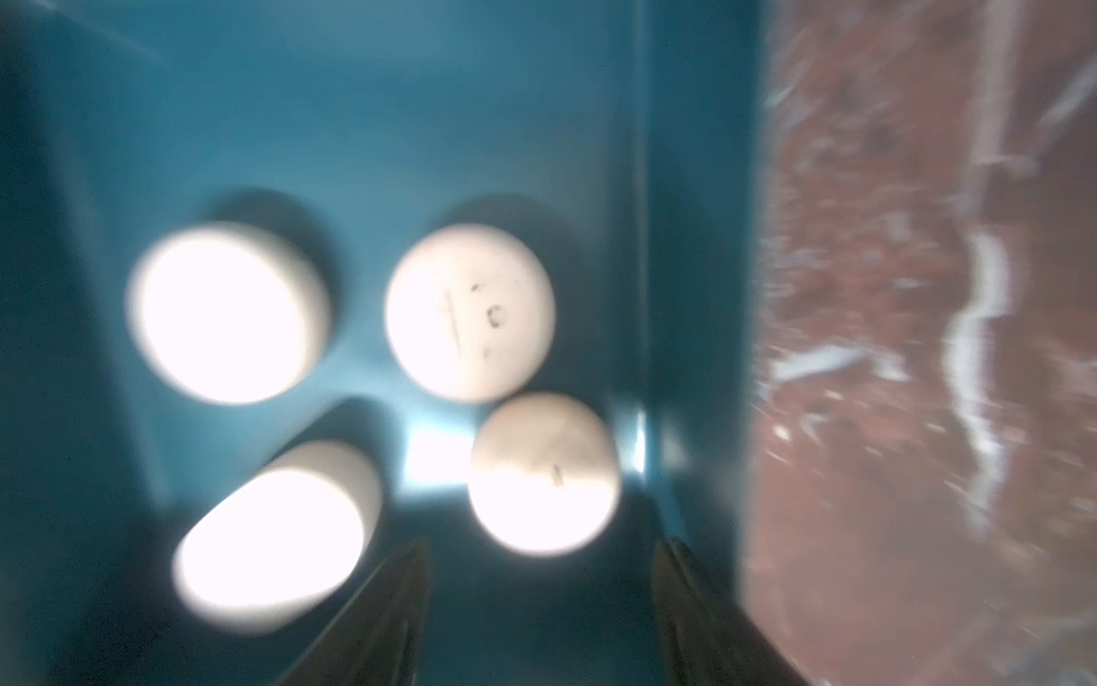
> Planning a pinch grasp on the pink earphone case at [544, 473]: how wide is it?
The true width of the pink earphone case at [544, 473] is 4.8 cm.
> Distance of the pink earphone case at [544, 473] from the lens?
The z-distance from the camera to the pink earphone case at [544, 473] is 11.9 cm.
